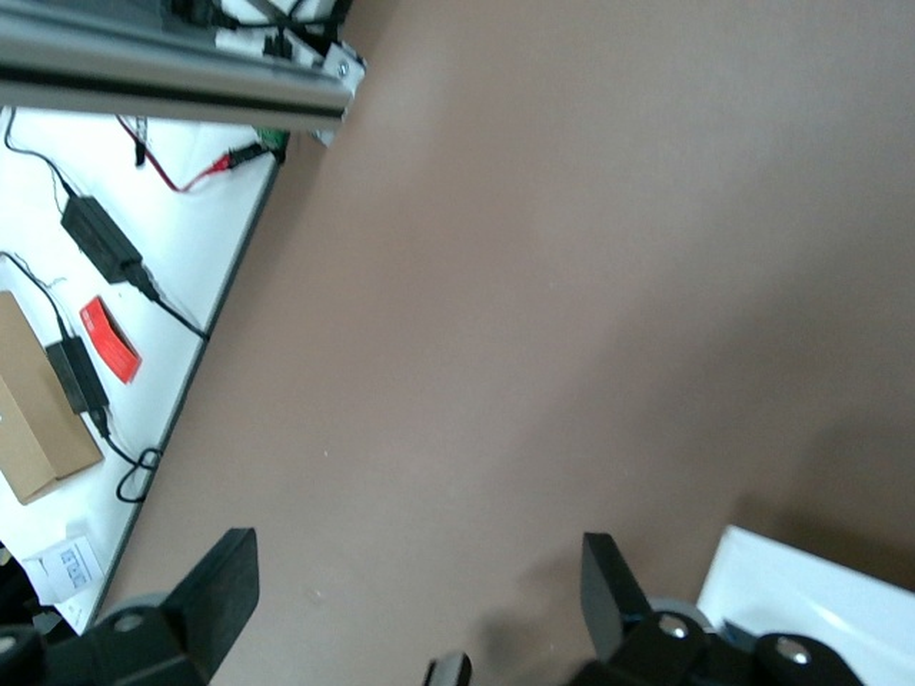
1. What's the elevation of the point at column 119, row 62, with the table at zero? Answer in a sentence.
Relative to the table, the height of the point at column 119, row 62 is 20.7 cm.
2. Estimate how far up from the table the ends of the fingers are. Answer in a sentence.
The fingertips are 29.9 cm off the table.
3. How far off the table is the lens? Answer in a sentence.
The camera is 41.8 cm above the table.
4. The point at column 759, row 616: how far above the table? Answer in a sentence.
The point at column 759, row 616 is 8.0 cm above the table.
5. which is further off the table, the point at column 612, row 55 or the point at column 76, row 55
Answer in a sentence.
Of the point at column 612, row 55 and the point at column 76, row 55, the point at column 76, row 55 is higher.
